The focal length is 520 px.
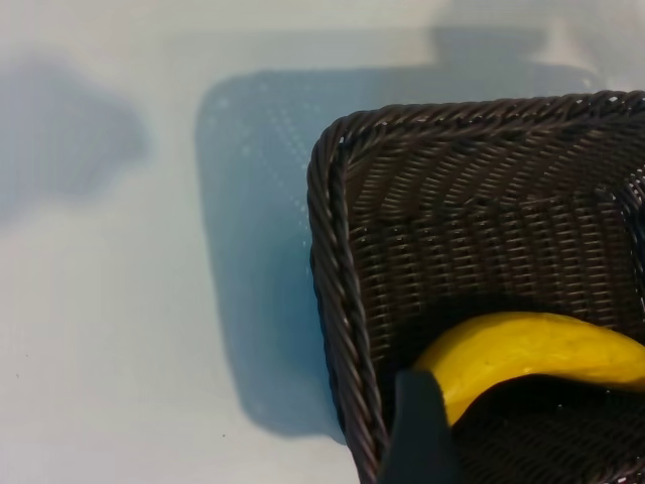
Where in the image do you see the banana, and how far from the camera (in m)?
[534, 353], 0.319 m

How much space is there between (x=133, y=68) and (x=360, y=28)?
0.159 meters

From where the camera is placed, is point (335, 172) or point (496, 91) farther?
point (496, 91)

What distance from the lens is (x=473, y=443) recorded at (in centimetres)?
33.0

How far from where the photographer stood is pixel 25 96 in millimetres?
285

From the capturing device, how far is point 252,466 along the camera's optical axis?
30.0cm

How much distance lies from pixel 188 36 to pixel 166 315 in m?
0.170

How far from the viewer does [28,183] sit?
279 mm

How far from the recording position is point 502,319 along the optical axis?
0.330 m

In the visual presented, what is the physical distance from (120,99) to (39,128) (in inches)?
1.79

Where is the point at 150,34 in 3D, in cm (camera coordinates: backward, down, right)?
(-31.6, -11.6, -10.7)

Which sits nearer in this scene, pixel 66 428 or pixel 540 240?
pixel 66 428

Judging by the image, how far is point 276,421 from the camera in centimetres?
31.0

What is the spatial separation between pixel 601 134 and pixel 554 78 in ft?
0.444

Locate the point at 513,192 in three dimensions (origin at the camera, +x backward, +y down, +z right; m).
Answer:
(-0.364, -0.025, 0.128)

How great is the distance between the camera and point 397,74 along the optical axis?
1.245 ft

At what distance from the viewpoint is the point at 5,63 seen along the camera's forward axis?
0.284 metres
